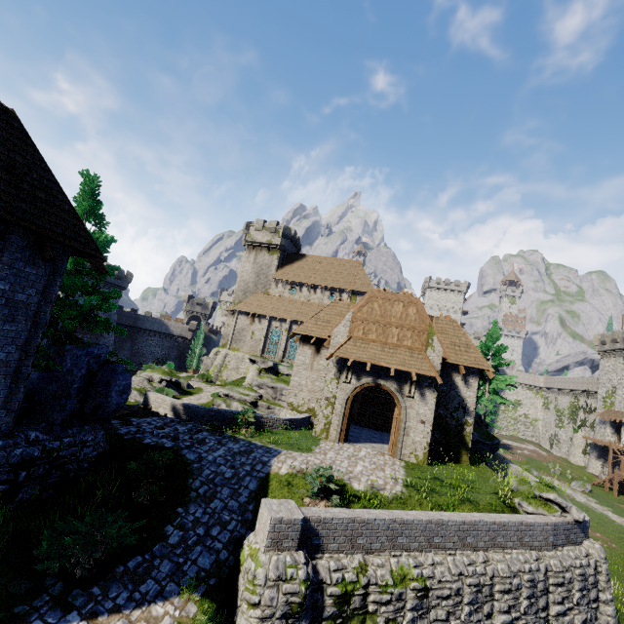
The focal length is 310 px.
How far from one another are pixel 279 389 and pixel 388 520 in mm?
17417

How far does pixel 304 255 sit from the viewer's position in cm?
4978

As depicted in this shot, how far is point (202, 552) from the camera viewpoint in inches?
344

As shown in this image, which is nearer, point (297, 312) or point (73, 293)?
point (73, 293)

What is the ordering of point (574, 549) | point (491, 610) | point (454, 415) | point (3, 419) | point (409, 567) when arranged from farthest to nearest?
point (454, 415)
point (574, 549)
point (491, 610)
point (409, 567)
point (3, 419)

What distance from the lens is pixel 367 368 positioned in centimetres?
1738

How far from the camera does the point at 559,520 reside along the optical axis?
13.0 meters

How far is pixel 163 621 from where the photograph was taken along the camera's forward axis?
23.0 feet

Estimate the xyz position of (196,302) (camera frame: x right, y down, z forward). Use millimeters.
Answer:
(-25089, -2011, 67750)

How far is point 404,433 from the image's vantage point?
17.0 meters

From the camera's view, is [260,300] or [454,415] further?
[260,300]

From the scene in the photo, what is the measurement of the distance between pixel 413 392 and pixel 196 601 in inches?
520

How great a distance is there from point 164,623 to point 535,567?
12702mm

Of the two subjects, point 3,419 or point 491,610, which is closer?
point 3,419

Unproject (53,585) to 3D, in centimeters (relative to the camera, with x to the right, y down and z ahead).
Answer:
(-563, 595, 679)

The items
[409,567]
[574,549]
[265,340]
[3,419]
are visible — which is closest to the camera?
[3,419]

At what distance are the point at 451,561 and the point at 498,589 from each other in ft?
7.06

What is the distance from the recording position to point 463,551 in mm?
10859

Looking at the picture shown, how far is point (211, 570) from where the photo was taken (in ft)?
27.4

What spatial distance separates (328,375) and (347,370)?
121 centimetres

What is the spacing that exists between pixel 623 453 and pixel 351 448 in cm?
5000

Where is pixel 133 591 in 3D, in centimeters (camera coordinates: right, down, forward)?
(-420, 656, 732)

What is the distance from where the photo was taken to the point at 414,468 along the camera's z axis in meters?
15.9
